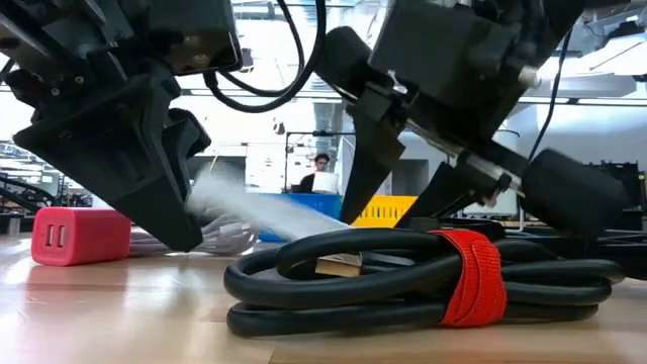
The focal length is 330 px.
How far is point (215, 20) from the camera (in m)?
0.166
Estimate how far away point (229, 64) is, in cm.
20.7
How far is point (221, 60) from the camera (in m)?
0.200
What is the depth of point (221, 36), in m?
0.178
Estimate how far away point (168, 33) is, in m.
0.167
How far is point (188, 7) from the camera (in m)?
0.165
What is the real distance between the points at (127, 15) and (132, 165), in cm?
7.2
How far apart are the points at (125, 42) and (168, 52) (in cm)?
2.9
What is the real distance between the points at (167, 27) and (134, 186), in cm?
7.9
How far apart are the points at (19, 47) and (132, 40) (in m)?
0.052
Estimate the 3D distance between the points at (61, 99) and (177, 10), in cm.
6.9
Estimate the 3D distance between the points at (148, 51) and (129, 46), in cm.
3.1
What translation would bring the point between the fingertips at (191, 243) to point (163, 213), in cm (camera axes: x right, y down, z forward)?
-0.8, -1.7, -1.4
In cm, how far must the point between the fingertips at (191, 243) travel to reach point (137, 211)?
3.1
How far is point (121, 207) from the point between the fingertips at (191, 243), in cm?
3.7
